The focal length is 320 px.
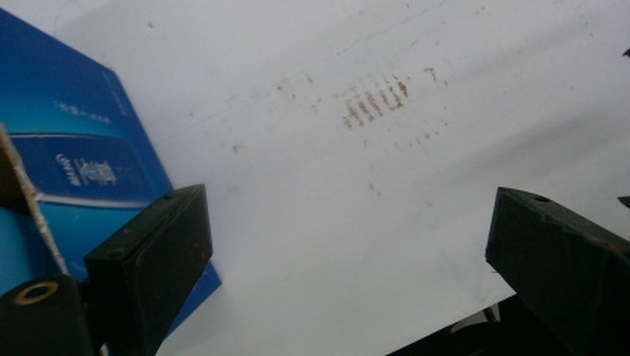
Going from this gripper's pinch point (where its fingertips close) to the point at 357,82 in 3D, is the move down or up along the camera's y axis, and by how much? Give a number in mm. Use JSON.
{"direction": "up", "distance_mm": 111}

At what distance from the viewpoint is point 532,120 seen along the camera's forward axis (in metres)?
0.361

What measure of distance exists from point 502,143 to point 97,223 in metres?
0.391

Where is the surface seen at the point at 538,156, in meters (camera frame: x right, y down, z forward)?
(0.254, -0.025, 0.364)

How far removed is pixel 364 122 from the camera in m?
0.347

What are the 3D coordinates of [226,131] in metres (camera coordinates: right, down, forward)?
(-0.093, -0.050, 0.340)

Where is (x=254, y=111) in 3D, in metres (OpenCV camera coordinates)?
(-0.064, -0.071, 0.341)

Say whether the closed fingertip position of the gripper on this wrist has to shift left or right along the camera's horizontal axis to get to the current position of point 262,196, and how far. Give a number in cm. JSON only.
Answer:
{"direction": "left", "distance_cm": 6.6}

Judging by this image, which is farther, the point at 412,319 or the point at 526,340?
the point at 526,340

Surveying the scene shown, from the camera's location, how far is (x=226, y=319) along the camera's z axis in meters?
0.347

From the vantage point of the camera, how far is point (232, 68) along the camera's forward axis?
33.9cm

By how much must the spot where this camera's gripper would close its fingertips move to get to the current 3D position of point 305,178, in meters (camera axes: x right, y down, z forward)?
(-0.020, -0.007, 0.232)

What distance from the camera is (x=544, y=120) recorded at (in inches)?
14.26

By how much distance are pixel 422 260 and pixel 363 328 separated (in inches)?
3.98

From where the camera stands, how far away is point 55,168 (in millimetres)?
201

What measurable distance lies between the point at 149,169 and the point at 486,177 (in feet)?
1.163

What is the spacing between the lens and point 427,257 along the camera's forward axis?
1.176 feet

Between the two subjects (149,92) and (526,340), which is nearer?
(149,92)

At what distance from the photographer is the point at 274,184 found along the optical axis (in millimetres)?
345

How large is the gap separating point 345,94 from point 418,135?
0.091m

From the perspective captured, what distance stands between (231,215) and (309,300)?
0.412 ft

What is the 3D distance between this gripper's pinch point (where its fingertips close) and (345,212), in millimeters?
239

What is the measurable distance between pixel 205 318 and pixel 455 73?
380mm

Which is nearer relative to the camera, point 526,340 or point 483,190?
point 483,190

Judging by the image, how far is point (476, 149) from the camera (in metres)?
0.358
